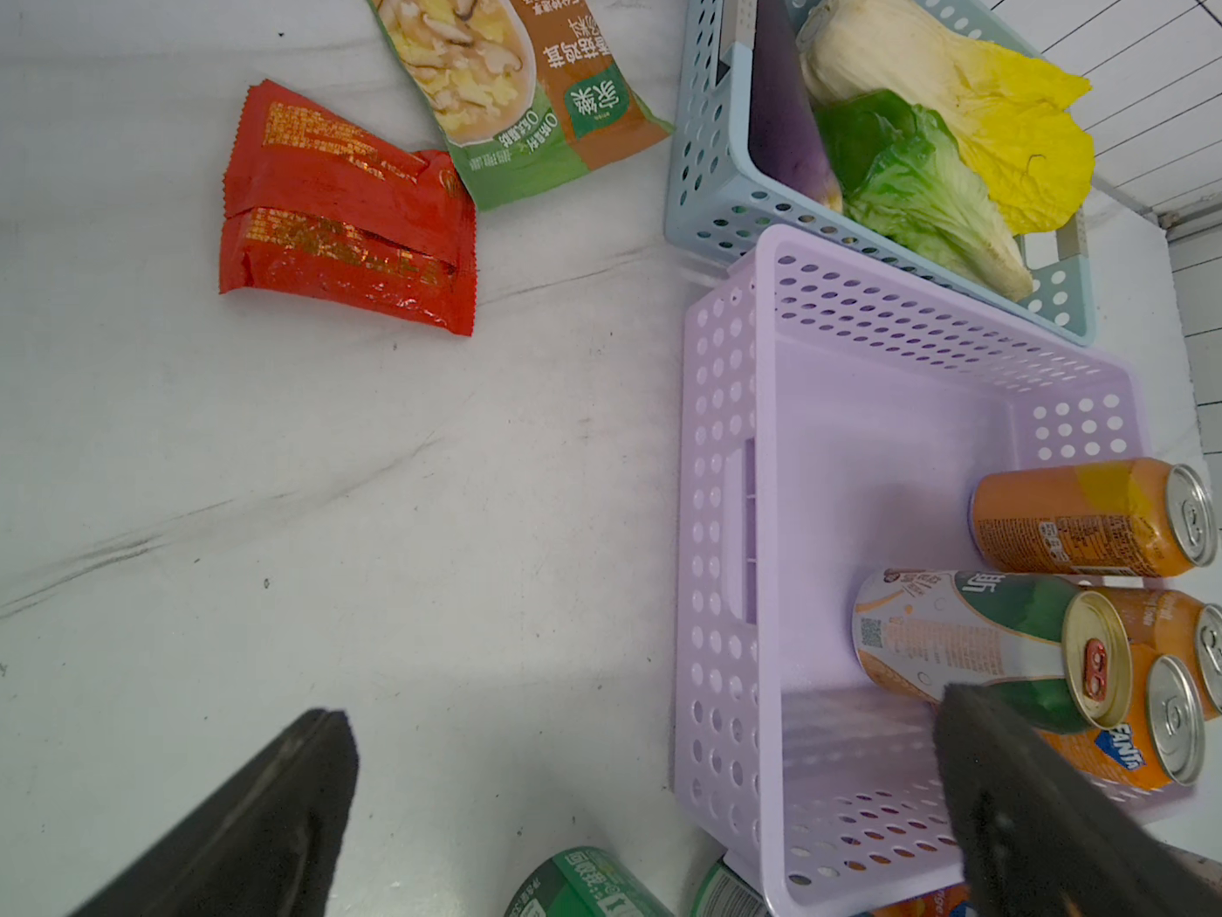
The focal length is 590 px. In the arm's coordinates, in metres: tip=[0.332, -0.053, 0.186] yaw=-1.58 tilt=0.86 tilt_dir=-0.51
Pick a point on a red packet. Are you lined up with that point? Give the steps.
Red packet: pixel (348, 219)
Where the gripper would land if lowered straight down: (400, 624)
Gap right in the picture ≈ -0.037 m
Gap up in the picture ≈ 0.147 m
Picture right, in the arm's axes = (cos(yaw), sin(yaw)) = (cos(-1.58), sin(-1.58)) = (-0.009, -1.000)
Picture up, in the arm's axes = (-sin(yaw), cos(yaw)) = (1.000, -0.009)
Move = gap right × picture right + gap up × picture up = -0.037 × (-0.009, -1.000) + 0.147 × (1.000, -0.009) = (0.147, 0.036) m
Goal = tip + move = (0.332, -0.053) + (0.147, 0.036) = (0.479, -0.017) m
Distance to move = √(0.147² + 0.036²) = 0.151 m
Lined up (within 0.02 m)? 0.151 ≥ 0.02, so no
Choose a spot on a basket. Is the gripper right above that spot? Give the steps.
Basket: pixel (720, 505)
Where the gripper would land if lowered straight down: (400, 624)
Gap right in the picture ≈ 0.127 m
Gap up in the picture ≈ 0.046 m
Picture right, in the arm's axes = (cos(yaw), sin(yaw)) = (cos(-1.58), sin(-1.58)) = (-0.009, -1.000)
Picture up, in the arm's axes = (-sin(yaw), cos(yaw)) = (1.000, -0.009)
Move = gap right × picture right + gap up × picture up = 0.127 × (-0.009, -1.000) + 0.046 × (1.000, -0.009) = (0.045, -0.127) m
Goal = tip + move = (0.332, -0.053) + (0.045, -0.127) = (0.377, -0.180) m
Distance to move = √(0.045² + (-0.127)²) = 0.135 m
Lined up (within 0.02 m)? 0.135 ≥ 0.02, so no
